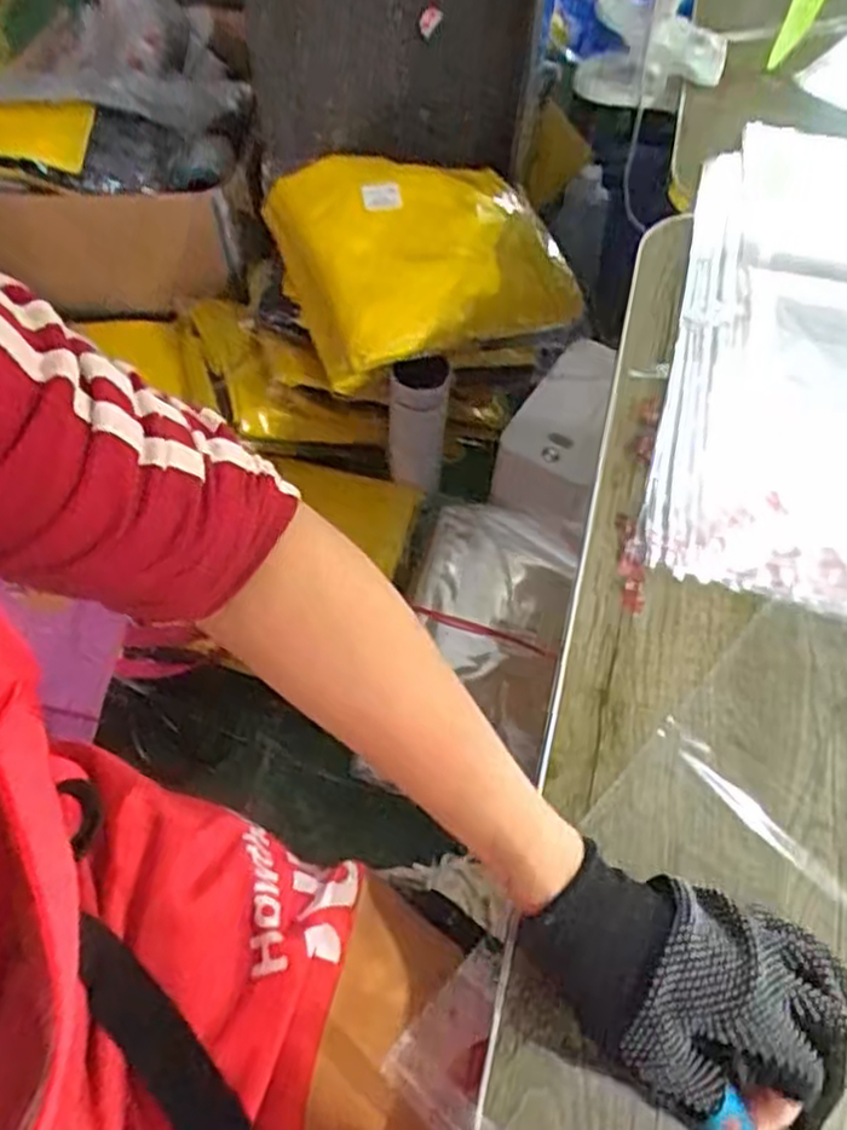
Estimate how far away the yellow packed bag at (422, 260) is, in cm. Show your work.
Endpoints: (285, 292), (536, 215)
Physical size ~ 26.7 cm
Size in the image = sqrt((536 - 285)**2 + (292 - 215)**2) = 263 px
Focal length ~ 900 px
Depth = focal length * physical size / size in the image = 900 * 26.7 / 263 = 91.4 cm
